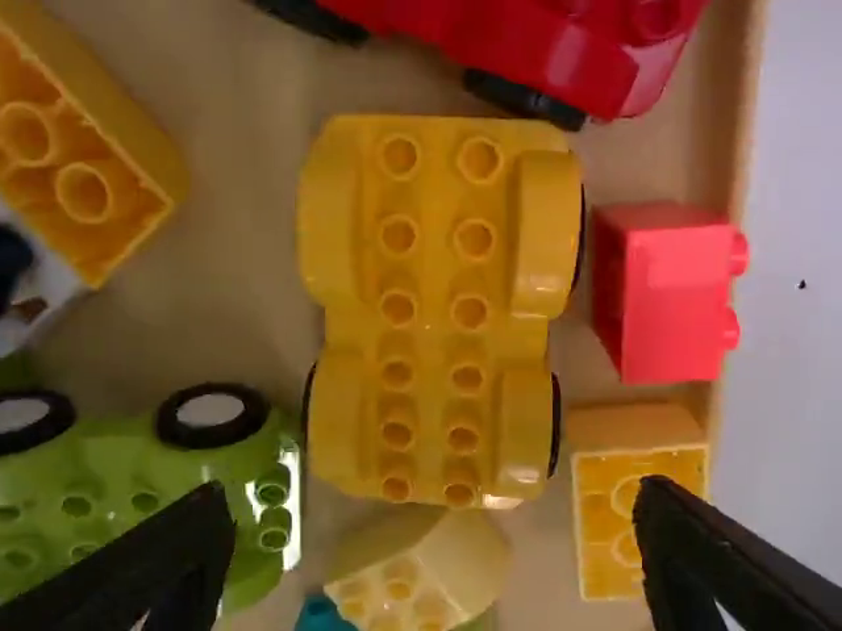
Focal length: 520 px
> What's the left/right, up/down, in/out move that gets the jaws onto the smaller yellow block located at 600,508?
Right: 1.7 inches, then down: 1.1 inches, then forward: 1.1 inches.
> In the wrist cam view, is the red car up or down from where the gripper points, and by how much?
Up: 3.0 inches.
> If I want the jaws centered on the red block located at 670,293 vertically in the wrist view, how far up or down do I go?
Up: 1.3 inches.
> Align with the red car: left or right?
Right.
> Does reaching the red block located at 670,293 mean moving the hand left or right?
Right.
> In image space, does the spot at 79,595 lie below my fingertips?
Yes.
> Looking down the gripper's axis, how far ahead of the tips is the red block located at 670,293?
0.8 inches.
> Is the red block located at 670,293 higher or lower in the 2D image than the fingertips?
Higher.
